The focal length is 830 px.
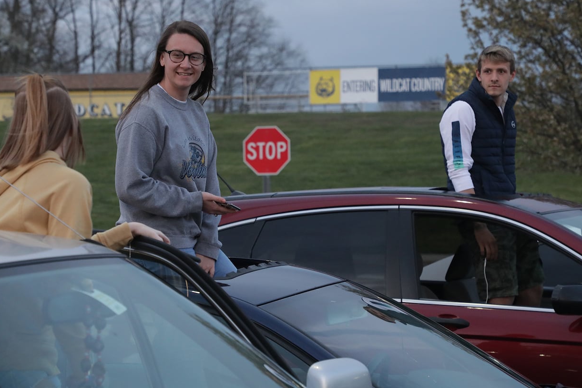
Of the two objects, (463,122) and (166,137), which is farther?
(463,122)

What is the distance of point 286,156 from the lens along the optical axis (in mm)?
11212

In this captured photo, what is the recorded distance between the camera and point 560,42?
12.6m

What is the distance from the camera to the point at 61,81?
134 inches

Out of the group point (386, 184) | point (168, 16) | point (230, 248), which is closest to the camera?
point (230, 248)

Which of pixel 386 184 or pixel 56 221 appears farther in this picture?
pixel 386 184

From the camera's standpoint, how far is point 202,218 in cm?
382

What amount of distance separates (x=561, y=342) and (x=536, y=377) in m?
0.20

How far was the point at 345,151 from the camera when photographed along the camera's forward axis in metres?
28.9

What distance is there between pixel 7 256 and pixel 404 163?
24.5m

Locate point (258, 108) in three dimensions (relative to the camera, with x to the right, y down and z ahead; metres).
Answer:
(-1.69, -4.36, 42.71)

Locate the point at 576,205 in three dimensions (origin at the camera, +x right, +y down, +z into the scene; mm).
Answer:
(1529, 63, 4520)

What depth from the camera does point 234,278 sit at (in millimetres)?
3154

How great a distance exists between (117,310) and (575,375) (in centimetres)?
241

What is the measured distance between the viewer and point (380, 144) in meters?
30.0

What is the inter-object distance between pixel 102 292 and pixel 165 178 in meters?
1.69

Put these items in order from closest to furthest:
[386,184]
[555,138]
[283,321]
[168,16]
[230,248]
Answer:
[283,321]
[230,248]
[555,138]
[386,184]
[168,16]

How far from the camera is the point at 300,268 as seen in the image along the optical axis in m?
3.39

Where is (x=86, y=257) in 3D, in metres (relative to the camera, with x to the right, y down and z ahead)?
(-0.53, 0.16, 2.14)

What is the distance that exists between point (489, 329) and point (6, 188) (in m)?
2.23

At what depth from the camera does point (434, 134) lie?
31262 mm

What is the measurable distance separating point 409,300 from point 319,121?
3158 centimetres

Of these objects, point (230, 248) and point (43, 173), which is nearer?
point (43, 173)
